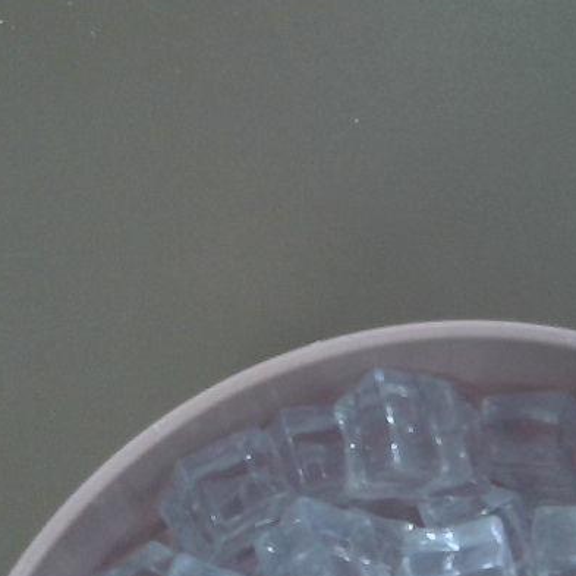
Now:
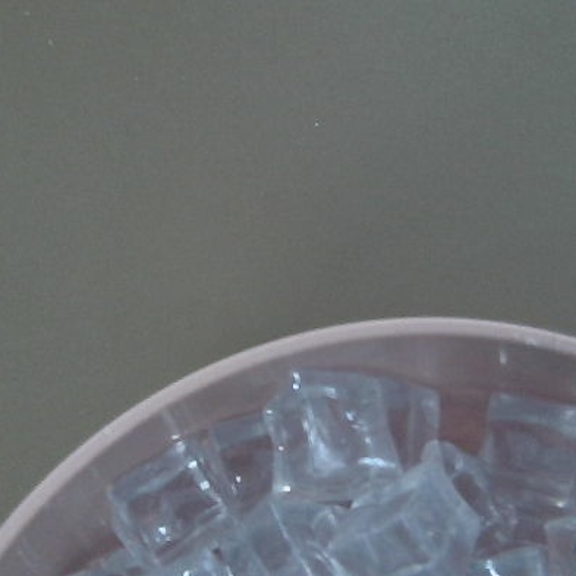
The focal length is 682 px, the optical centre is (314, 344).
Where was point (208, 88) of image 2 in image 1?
[250, 82]
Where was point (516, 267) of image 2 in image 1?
[555, 270]
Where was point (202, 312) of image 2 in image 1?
[239, 307]
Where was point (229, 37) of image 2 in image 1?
[271, 31]
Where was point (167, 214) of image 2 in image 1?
[206, 208]
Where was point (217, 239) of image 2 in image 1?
[255, 234]
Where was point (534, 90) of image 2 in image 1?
out of view
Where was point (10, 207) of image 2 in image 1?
[50, 196]
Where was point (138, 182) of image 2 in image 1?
[177, 175]
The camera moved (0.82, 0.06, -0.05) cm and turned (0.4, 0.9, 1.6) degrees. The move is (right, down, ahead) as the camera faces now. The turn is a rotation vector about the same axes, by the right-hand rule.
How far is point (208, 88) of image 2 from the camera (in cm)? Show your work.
Match in image 1: (250, 82)
Lens distortion: small
With the camera's turn undone = (250, 82) rotated by (-0.4, -0.9, -1.6) degrees = (232, 89)
Parallax in x = 232 - 208 = 24 px
Pixels from centre = 232 - 314 = -82 px
Depth = (focal length * move right - pixels from centre * move ahead) / parallax = (682 * 0.82 - (-82) * (-0.05)) / 24 = (559.24 - 4.1) / 24 = 555.14 / 24 = 23.1 cm
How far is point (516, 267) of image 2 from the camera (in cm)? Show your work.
Match in image 1: (555, 270)
Lens distortion: small
With the camera's turn undone = (555, 270) rotated by (-0.4, -0.9, -1.6) degrees = (541, 269)
Parallax in x = 541 - 516 = 25 px
Pixels from centre = 541 - 314 = 227 px
Depth = (focal length * move right - pixels from centre * move ahead) / parallax = (682 * 0.82 - 227 * (-0.05)) / 25 = (559.24 - (-11.35)) / 25 = 570.59 / 25 = 22.8 cm
